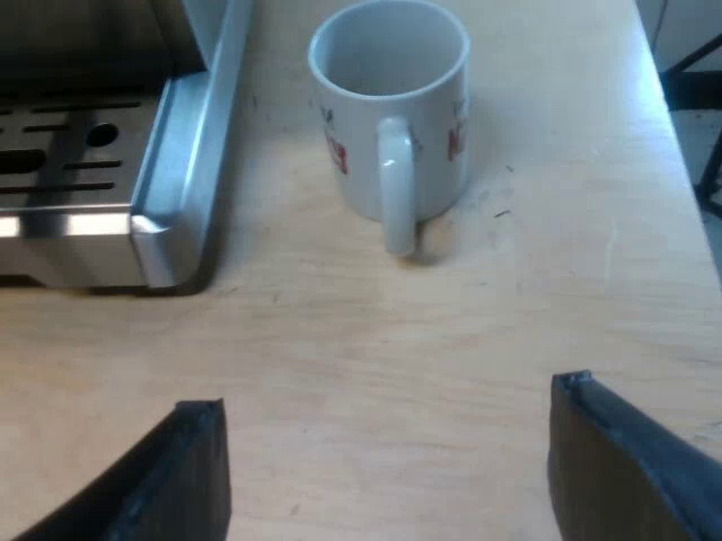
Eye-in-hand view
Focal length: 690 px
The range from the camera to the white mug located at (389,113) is 33.7 cm.
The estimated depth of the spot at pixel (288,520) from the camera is 31.6 cm.
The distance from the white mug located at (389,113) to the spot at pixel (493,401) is 15.1 cm.
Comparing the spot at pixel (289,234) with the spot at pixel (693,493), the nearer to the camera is the spot at pixel (693,493).
